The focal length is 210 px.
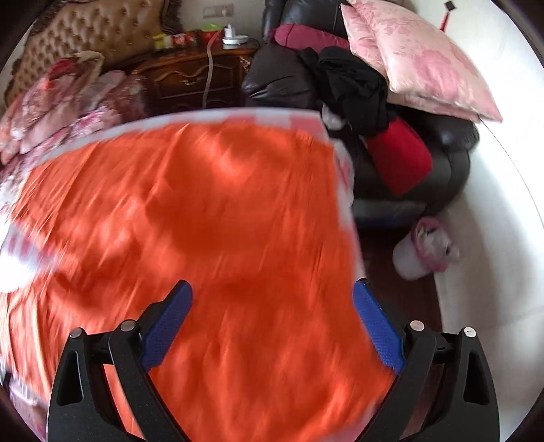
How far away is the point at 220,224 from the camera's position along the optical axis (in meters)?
0.214

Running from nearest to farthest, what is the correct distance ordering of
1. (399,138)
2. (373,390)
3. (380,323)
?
1. (380,323)
2. (373,390)
3. (399,138)

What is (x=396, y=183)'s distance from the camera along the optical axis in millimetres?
526

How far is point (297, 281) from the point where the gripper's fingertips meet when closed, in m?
0.068

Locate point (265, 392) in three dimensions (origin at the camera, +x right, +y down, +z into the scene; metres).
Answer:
(-0.008, 0.148, 0.144)

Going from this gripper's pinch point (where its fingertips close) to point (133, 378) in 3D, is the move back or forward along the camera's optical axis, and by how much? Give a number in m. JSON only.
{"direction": "back", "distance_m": 0.088}

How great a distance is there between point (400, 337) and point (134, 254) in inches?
9.14

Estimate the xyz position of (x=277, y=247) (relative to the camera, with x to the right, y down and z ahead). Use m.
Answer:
(0.004, 0.020, 0.203)

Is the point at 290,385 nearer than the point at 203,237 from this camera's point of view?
Yes

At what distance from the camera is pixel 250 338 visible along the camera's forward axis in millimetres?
167

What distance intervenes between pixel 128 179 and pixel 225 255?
0.669ft

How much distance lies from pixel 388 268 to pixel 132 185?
0.991 meters

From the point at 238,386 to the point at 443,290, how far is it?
1.068 meters

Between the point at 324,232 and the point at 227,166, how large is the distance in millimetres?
141

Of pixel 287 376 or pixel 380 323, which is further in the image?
pixel 287 376

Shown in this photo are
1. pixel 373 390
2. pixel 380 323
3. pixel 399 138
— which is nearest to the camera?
pixel 380 323

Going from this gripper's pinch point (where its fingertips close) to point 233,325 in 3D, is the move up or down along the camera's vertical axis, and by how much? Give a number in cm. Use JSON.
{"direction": "down", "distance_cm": 5.2}

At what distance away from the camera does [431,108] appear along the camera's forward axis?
1.587 ft

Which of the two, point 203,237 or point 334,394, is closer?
point 334,394

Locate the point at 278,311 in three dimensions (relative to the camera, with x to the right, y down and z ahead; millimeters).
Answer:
(4, 77, 179)

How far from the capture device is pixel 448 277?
28.44 inches

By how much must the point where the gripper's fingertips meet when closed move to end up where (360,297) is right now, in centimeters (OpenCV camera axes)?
(4.4, 0.1, -3.0)

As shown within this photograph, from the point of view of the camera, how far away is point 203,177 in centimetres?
24.3

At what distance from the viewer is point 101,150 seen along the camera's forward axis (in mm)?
287

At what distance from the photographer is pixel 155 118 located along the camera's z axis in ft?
1.087

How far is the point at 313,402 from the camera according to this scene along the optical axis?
0.138 metres
